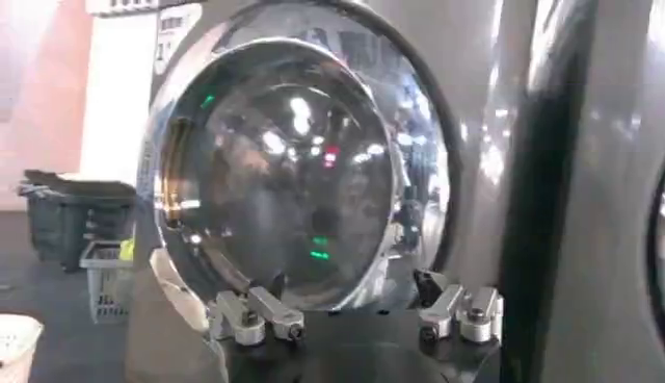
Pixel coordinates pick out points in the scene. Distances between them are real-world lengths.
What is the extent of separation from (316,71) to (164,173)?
314 millimetres

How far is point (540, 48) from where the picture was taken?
16.58 inches

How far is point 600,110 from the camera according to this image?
0.360 metres

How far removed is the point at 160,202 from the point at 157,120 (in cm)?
14.0

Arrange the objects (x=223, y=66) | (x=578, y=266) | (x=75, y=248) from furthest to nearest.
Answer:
(x=75, y=248) > (x=223, y=66) > (x=578, y=266)

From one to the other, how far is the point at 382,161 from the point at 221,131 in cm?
30.7

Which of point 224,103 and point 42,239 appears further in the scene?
point 42,239

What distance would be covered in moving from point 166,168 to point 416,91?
43.3 cm

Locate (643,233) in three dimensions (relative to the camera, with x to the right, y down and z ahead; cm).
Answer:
(29.5, 3.4, 32.7)

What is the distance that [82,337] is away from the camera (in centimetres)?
106.4

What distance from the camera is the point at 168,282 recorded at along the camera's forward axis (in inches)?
22.94

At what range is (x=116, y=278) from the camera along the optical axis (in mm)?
1187

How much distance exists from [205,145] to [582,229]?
0.577m

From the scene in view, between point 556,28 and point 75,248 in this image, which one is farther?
point 75,248

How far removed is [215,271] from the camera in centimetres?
60.8

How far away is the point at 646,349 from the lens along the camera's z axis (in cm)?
32.4

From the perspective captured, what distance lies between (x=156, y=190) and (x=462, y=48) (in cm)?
52.8

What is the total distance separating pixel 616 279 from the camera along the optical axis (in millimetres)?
340

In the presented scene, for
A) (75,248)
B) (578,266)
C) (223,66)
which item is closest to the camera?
(578,266)

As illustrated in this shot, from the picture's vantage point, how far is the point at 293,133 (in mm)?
570

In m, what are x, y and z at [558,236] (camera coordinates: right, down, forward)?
(0.254, 0.044, 0.391)

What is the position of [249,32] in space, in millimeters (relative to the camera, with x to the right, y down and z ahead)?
(-139, -264, 547)

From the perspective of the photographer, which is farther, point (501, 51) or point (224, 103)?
point (224, 103)
